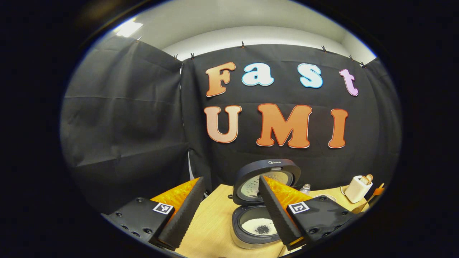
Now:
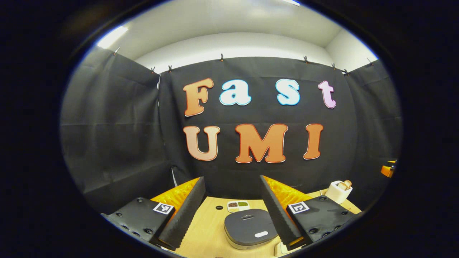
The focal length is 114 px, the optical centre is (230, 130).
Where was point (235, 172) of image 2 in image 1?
[255, 157]
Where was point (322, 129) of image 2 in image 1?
[347, 116]
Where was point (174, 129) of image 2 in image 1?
[195, 111]
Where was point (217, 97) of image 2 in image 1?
[239, 78]
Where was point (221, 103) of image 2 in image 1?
[243, 83]
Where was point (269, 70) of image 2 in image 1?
[290, 55]
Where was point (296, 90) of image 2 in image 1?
[318, 74]
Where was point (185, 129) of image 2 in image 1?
[205, 109]
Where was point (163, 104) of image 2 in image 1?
[185, 87]
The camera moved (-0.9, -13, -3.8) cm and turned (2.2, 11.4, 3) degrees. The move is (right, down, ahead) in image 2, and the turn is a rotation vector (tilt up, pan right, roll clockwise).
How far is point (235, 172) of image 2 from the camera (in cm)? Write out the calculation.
Same point in image 1: (255, 157)
Lens distortion: too large to triangulate
Depth by eye ≈ 84.5 cm
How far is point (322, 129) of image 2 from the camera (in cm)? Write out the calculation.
Same point in image 1: (347, 116)
Lens distortion: too large to triangulate
Depth by eye ≈ 70.0 cm
